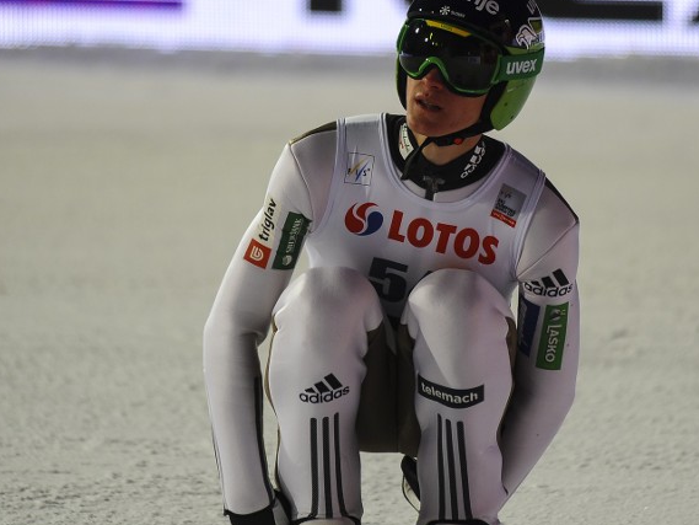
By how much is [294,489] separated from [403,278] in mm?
429

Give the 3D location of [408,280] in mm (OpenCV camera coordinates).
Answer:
(103, 32, 4495)

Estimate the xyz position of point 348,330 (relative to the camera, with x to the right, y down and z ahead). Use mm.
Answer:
(-2, 109, 4152)

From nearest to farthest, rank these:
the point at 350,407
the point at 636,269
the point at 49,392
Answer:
the point at 350,407, the point at 49,392, the point at 636,269

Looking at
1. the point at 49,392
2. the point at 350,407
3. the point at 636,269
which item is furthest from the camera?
the point at 636,269

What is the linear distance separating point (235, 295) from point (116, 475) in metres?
1.53

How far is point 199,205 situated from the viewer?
1243cm

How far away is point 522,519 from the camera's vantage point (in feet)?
17.6

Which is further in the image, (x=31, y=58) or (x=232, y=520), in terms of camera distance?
(x=31, y=58)

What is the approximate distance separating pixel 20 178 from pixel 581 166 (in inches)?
129

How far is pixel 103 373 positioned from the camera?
7491mm

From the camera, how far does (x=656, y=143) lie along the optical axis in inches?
645

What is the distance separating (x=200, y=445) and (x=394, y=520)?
3.61 ft

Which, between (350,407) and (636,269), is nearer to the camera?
(350,407)

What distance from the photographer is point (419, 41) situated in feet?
14.0

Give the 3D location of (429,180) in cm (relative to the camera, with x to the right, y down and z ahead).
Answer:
(14, -14, 441)

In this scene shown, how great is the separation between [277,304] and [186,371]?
3.29m

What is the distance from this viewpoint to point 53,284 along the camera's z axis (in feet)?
31.1

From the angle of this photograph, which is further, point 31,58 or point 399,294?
point 31,58

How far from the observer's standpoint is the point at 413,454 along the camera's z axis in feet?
15.2

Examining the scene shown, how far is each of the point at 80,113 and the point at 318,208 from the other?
1318 centimetres

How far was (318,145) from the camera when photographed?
4.43 metres

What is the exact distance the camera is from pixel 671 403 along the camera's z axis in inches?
278
